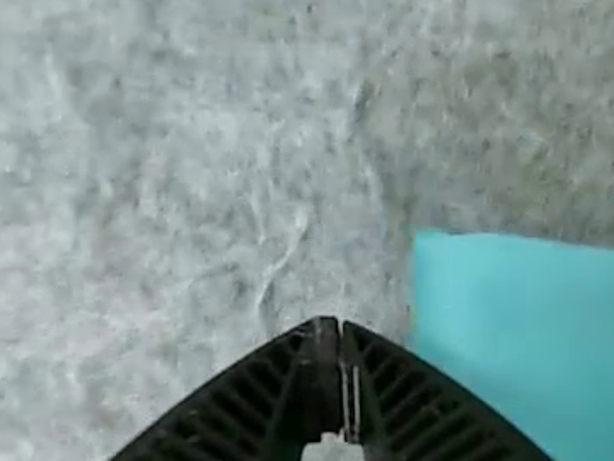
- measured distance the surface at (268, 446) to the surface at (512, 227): 2.4 in
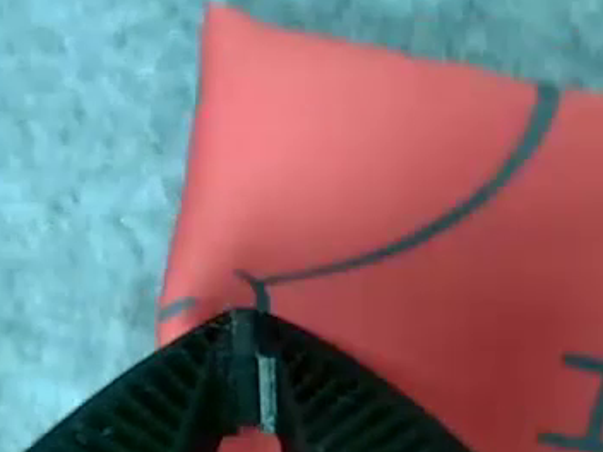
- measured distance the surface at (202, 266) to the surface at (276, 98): 1.3 in
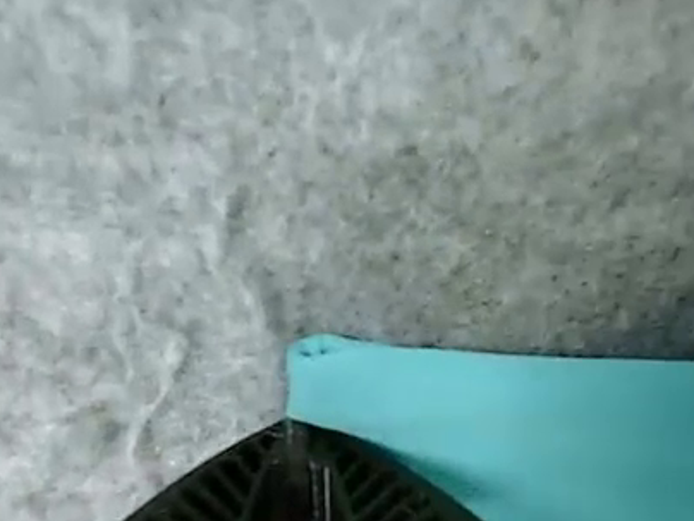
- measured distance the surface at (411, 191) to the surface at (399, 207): 0.1 in
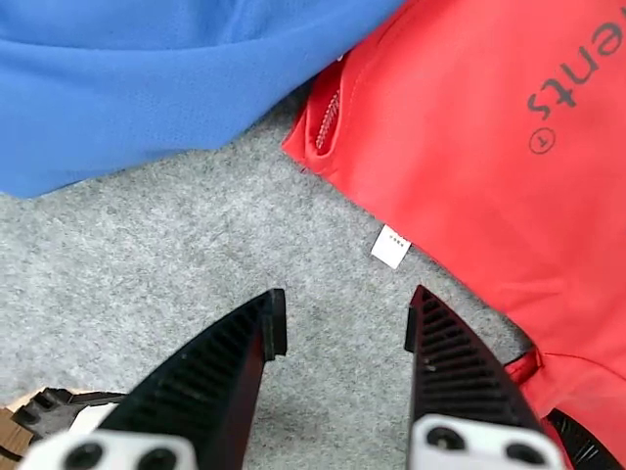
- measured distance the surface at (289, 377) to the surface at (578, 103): 7.7 in
